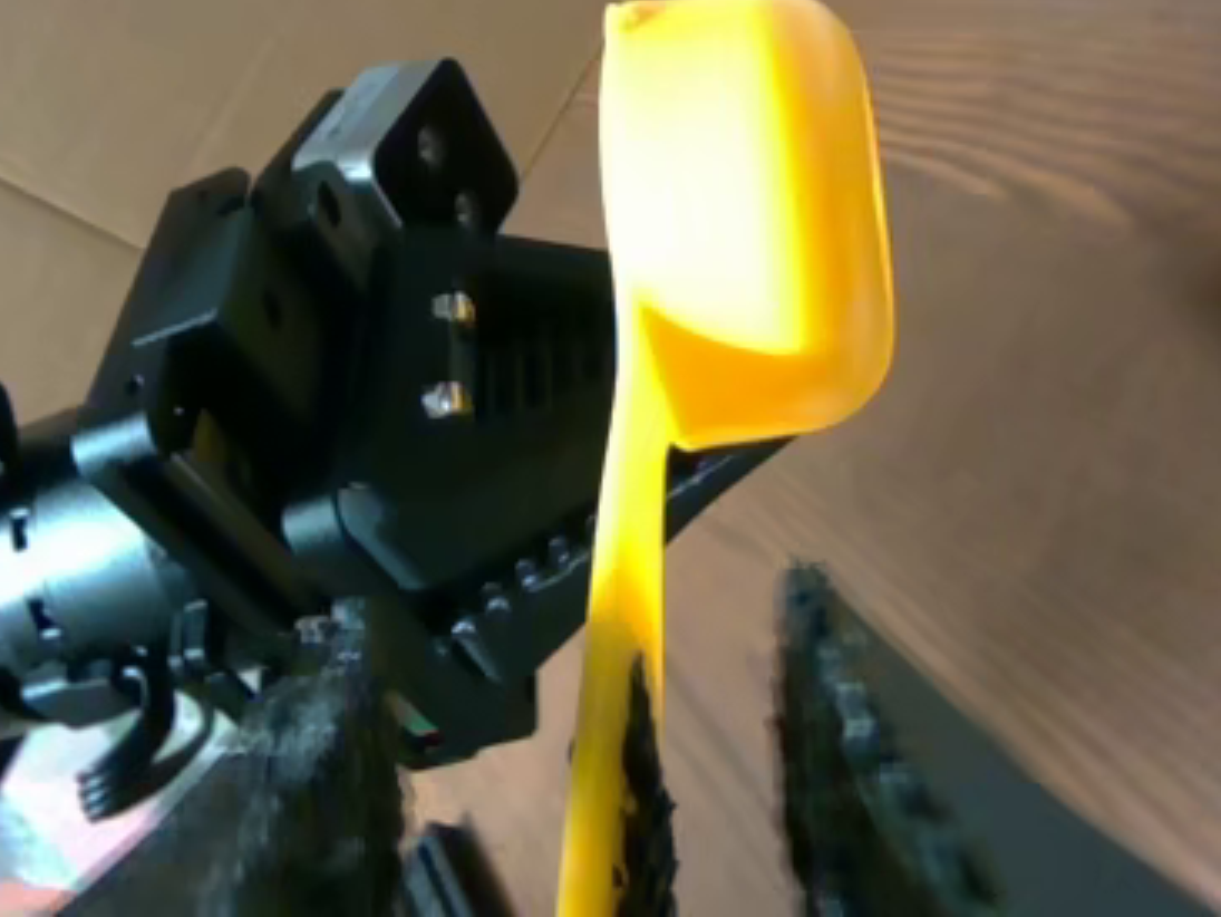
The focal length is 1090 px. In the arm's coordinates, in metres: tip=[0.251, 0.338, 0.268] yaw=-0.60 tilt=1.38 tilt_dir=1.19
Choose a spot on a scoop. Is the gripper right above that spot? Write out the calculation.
Scoop: at (740, 135)
Spot straight below the gripper: (609, 736)
Error right in the picture ≈ 0.031 m
Error up in the picture ≈ 0.059 m
Picture right, in the arm's axes = (cos(yaw), sin(yaw)) = (cos(-0.60), sin(-0.60)) = (0.825, -0.565)
Picture up, in the arm's axes = (-sin(yaw), cos(yaw)) = (0.565, 0.825)
Move = error right × picture right + error up × picture up = 0.031 × (0.825, -0.565) + 0.059 × (0.565, 0.825) = (0.059, 0.031) m
Target = tip + move = (0.251, 0.338) + (0.059, 0.031) = (0.310, 0.369) m
Distance to move = √(0.059² + 0.031²) = 0.067 m
Lined up (within 0.02 m)? 0.067 ≥ 0.02, so no
